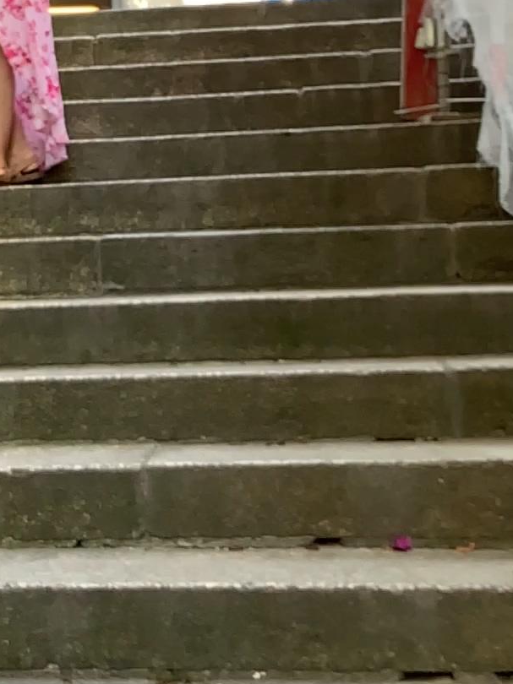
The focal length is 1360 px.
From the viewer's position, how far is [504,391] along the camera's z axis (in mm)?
3378

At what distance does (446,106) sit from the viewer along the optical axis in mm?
4764

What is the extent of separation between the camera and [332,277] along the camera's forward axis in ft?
12.1

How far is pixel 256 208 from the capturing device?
411 centimetres

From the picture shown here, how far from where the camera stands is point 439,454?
3.11 metres

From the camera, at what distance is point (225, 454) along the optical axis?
3107 millimetres

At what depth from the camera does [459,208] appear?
4.05m

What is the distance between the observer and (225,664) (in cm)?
264

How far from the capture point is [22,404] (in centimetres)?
336

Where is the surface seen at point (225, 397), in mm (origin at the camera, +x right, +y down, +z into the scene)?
(-78, 134, 3362)
